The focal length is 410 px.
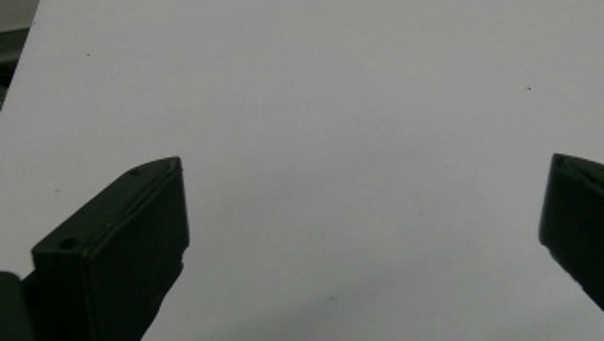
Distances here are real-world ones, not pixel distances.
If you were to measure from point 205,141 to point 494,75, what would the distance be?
0.514 feet

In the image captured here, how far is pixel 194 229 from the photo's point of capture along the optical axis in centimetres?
16.4

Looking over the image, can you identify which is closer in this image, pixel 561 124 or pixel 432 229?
pixel 432 229

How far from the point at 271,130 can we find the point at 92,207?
12.8cm

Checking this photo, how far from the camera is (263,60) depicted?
0.23 metres

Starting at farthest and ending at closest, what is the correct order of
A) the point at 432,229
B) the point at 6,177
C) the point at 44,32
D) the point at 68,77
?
the point at 44,32
the point at 68,77
the point at 6,177
the point at 432,229

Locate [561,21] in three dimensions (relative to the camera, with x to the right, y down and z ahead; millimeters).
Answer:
(166, -95, 247)

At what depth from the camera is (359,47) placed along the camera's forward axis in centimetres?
23.7

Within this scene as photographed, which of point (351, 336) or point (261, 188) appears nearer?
point (351, 336)

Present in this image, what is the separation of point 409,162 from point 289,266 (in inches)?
2.80

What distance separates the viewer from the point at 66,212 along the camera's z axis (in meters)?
0.17

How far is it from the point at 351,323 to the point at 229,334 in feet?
0.13

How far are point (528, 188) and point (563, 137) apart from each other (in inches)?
1.54

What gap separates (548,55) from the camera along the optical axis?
0.739 ft

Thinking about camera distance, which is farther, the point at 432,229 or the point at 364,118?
the point at 364,118

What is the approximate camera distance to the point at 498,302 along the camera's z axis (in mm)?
137

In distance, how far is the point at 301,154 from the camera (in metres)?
0.18

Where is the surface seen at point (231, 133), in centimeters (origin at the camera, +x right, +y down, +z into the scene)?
(-3.4, -1.8, 19.7)

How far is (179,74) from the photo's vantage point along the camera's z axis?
0.752 ft

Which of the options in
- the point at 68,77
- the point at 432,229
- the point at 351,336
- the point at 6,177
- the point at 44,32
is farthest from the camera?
the point at 44,32

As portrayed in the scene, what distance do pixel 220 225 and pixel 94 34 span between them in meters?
0.18

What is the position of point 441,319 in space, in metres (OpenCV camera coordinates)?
(0.046, 0.049, 0.135)

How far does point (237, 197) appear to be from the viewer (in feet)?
0.56
